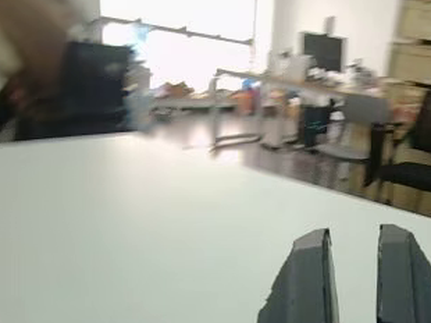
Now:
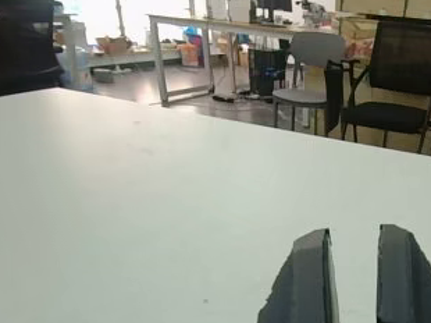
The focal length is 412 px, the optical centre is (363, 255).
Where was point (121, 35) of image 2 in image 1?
[182, 82]
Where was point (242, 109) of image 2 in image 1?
[286, 157]
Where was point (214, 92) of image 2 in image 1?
[262, 140]
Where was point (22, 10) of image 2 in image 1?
[100, 55]
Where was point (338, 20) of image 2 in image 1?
[387, 85]
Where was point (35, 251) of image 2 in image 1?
[110, 301]
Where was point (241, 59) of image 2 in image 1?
[289, 111]
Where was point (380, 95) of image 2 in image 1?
[419, 156]
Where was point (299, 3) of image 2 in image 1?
[351, 67]
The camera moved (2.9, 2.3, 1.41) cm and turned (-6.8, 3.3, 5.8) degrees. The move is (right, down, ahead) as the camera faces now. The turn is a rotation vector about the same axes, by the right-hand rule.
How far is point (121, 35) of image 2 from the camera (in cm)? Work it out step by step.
Same point in image 1: (182, 82)
Lens distortion: small
Corrected for the turn = (182, 82) rotated by (6.8, -3.3, -5.8) degrees = (120, 38)
Shift in y = 38 - 35 = 3 px, too small to triangulate
Depth ~ 425.3 cm
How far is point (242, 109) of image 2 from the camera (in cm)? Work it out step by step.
Same point in image 1: (286, 157)
Lens distortion: small
Corrected for the turn = (286, 157) rotated by (6.8, -3.3, -5.8) degrees = (245, 112)
Shift in x = 245 - 242 = 3 px, too small to triangulate
Depth ~ 376.4 cm
